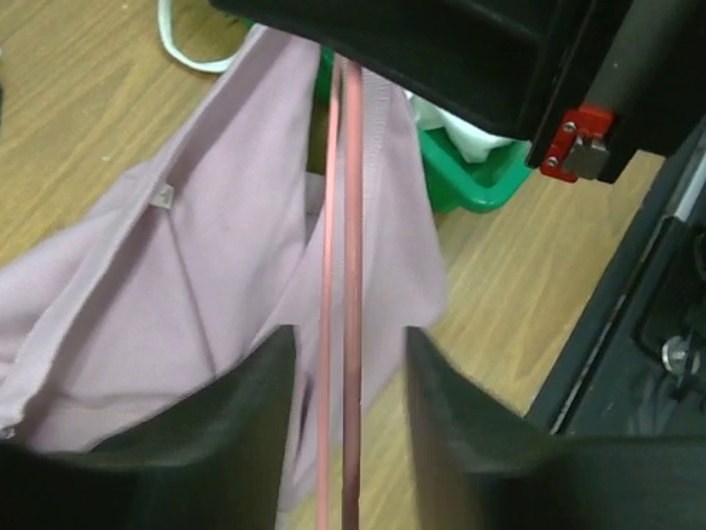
> closest to cam between the point at 330,372 and the point at 185,103?
In the comparison between the point at 330,372 and the point at 185,103, the closer to the camera is the point at 330,372.
> I need the actual distance from the point at 298,128 to the point at 390,348, not the on-screen one. Report lengths in cm.
Between the point at 298,128 and the point at 390,348, the distance is 13.1 centimeters.
> The point at 503,413 vs the point at 390,348, which is nearer the lens?
Between the point at 390,348 and the point at 503,413, the nearer to the camera turns out to be the point at 503,413.
> What's the 3D distance the point at 330,372 to the point at 298,477? Report lengths in cm.
The distance separating the point at 330,372 and the point at 298,477 is roughly 5.6 centimeters.
> The point at 221,258 is less than 20 centimeters from camera, true?
nope
> Can you tell how far the point at 298,477 is from the camera? Report lengths in cm.
The distance between the lens and the point at 298,477 is 28.7 centimeters.
> What's the z-distance of the point at 298,128 from the camera? Report lengths in cm.
The point at 298,128 sits 28.4 centimeters from the camera.
> What is the direct line distance between the point at 185,103 and the point at 221,258? Report lengths in cm.
A straight line from the point at 185,103 to the point at 221,258 would be 11.3 centimeters long.
